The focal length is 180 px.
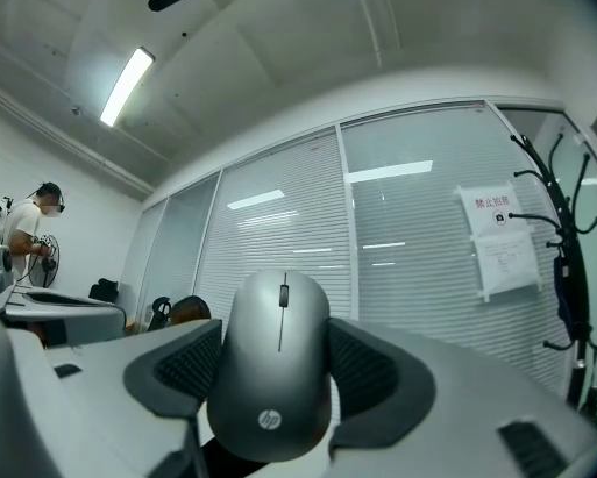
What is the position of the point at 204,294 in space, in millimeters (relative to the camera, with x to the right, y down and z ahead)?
(-632, 387, 1066)

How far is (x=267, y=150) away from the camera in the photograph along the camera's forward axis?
1274 millimetres

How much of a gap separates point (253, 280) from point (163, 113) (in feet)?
10.537

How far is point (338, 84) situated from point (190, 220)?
181.0 cm

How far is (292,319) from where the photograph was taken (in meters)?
0.089

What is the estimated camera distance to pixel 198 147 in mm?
2008

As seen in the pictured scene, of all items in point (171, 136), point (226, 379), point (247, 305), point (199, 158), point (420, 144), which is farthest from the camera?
point (171, 136)

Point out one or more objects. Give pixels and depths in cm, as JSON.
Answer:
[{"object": "mouse", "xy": [277, 364], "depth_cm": 7.1}]

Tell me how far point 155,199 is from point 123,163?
108.4 centimetres

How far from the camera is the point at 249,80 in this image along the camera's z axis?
1.621m

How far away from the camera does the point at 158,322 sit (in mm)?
950

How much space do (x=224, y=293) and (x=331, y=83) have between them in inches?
75.71

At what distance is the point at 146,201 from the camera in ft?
7.712

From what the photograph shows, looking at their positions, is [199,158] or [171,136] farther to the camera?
[171,136]

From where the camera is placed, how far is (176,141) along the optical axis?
2.295 meters

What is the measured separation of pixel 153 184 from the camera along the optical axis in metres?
2.468

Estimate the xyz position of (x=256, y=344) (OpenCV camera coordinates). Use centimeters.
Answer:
(-1.9, 5.1, 7.6)

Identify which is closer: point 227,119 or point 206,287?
point 206,287
